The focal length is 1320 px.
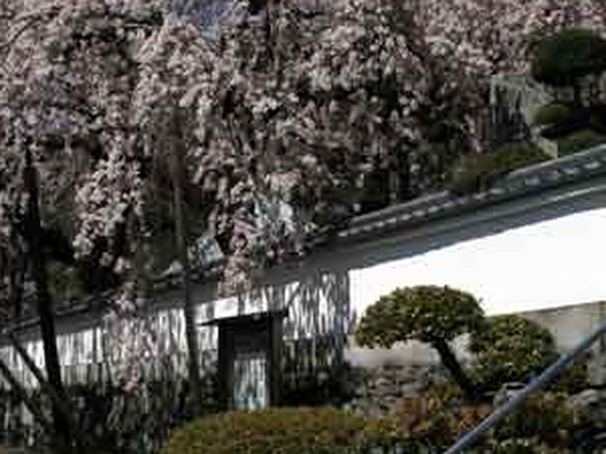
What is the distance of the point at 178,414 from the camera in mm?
18543

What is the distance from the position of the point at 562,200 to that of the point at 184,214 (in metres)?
6.38

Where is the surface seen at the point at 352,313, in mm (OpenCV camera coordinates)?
(534, 928, 14174)

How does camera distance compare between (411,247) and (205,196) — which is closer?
(411,247)

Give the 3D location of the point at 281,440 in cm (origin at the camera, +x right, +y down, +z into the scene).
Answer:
(-14, 154, 961)

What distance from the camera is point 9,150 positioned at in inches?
639

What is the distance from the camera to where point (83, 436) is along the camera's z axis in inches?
821

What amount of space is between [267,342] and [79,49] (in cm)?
418

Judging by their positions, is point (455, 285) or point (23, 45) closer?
point (455, 285)

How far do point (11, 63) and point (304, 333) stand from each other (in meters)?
4.55

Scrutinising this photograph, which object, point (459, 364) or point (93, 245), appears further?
point (93, 245)

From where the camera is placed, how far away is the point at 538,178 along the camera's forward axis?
11.3 meters

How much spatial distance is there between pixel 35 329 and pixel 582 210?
67.8 feet

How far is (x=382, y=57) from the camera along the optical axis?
1502 centimetres

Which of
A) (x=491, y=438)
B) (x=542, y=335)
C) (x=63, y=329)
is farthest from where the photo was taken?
(x=63, y=329)

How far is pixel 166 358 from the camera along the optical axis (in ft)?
62.6

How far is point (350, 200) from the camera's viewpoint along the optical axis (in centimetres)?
1600

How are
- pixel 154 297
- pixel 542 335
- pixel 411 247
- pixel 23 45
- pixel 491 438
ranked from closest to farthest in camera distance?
1. pixel 491 438
2. pixel 542 335
3. pixel 411 247
4. pixel 23 45
5. pixel 154 297

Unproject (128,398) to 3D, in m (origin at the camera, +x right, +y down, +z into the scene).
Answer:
(-2.64, 2.64, 20.82)

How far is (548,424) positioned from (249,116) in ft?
24.6

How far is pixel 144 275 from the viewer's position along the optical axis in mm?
17528

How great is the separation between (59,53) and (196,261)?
3.73m

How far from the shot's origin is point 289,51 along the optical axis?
50.6 ft
